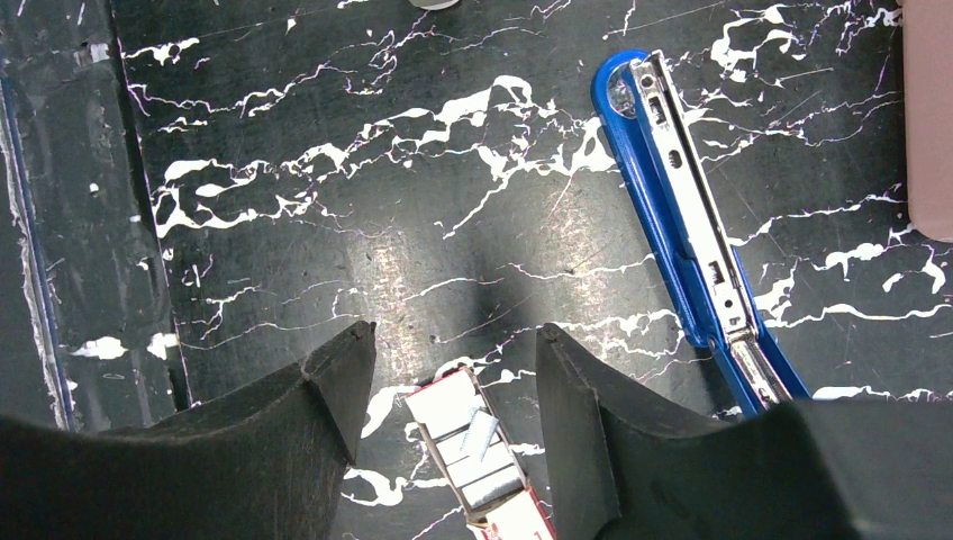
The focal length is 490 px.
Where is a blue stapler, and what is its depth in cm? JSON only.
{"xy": [636, 101], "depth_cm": 22.2}
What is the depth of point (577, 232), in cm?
25.3
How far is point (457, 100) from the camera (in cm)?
25.4
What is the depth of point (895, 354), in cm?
24.5
